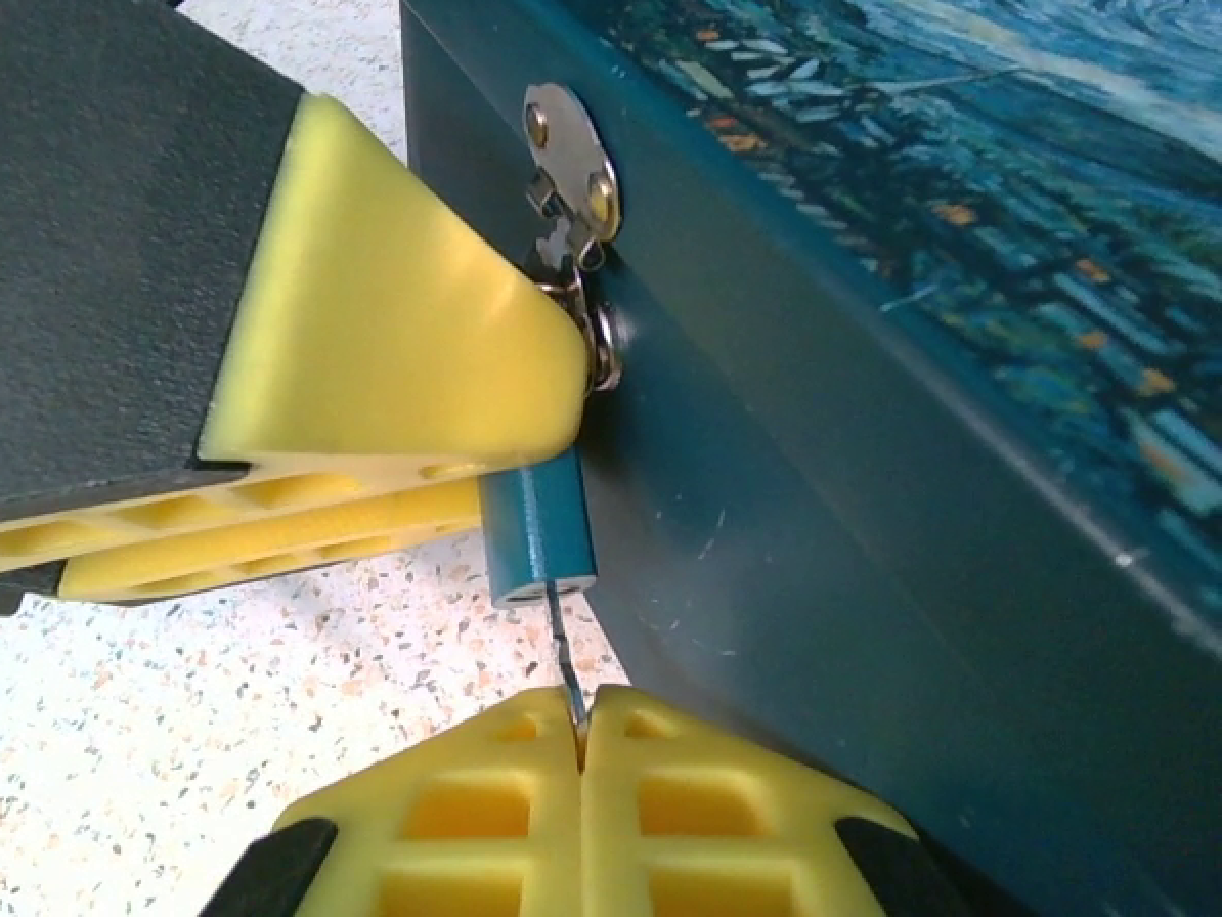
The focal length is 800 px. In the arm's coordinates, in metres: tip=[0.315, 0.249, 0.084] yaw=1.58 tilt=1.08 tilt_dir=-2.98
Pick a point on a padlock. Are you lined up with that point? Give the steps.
Padlock: pixel (539, 533)
Going straight down, the gripper lands at: (684, 827)
Offset right in the picture ≈ 0.001 m
Offset up in the picture ≈ 0.016 m
Picture right, in the arm's axes = (cos(yaw), sin(yaw)) = (cos(1.58), sin(1.58)) = (-0.009, 1.000)
Picture up, in the arm's axes = (-sin(yaw), cos(yaw)) = (-1.000, -0.009)
Move = offset right × picture right + offset up × picture up = 0.001 × (-0.009, 1.000) + 0.016 × (-1.000, -0.009) = (-0.016, 0.001) m
Target = tip + move = (0.315, 0.249) + (-0.016, 0.001) = (0.299, 0.250) m
Distance to move = √((-0.016)² + 0.001²) = 0.016 m
Lined up (within 0.02 m)? 0.016 < 0.02, so yes
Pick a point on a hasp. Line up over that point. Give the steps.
Hasp: pixel (574, 166)
Going straight down, the gripper lands at: (684, 827)
Offset right in the picture ≈ 0.011 m (measured in the arm's xy plane; from this camera angle, the point appears left of the landing spot)
Offset up in the picture ≈ 0.048 m
Picture right, in the arm's axes = (cos(yaw), sin(yaw)) = (cos(1.58), sin(1.58)) = (-0.009, 1.000)
Picture up, in the arm's axes = (-sin(yaw), cos(yaw)) = (-1.000, -0.009)
Move = offset right × picture right + offset up × picture up = 0.011 × (-0.009, 1.000) + 0.048 × (-1.000, -0.009) = (-0.048, 0.011) m
Target = tip + move = (0.315, 0.249) + (-0.048, 0.011) = (0.267, 0.260) m
Distance to move = √((-0.048)² + 0.011²) = 0.049 m
Lined up already (within 0.02 m)? 0.049 ≥ 0.02, so no
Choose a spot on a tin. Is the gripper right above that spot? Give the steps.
Tin: pixel (893, 342)
Going straight down, the gripper lands at: (684, 827)
Offset right in the picture ≈ 0.035 m
Offset up in the picture ≈ 0.010 m
Picture right, in the arm's axes = (cos(yaw), sin(yaw)) = (cos(1.58), sin(1.58)) = (-0.009, 1.000)
Picture up, in the arm's axes = (-sin(yaw), cos(yaw)) = (-1.000, -0.009)
Move = offset right × picture right + offset up × picture up = 0.035 × (-0.009, 1.000) + 0.010 × (-1.000, -0.009) = (-0.010, 0.035) m
Target = tip + move = (0.315, 0.249) + (-0.010, 0.035) = (0.305, 0.284) m
Distance to move = √((-0.010)² + 0.035²) = 0.036 m
Lined up (within 0.02 m)? 0.036 ≥ 0.02, so no
